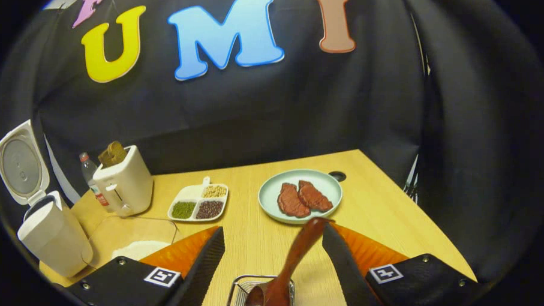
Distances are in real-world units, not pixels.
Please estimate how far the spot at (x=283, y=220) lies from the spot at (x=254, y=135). 36.1 centimeters
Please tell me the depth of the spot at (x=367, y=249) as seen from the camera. 9.5 centimeters
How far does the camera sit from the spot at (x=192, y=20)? 44.7 centimeters
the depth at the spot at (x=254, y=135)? 63.9 centimeters
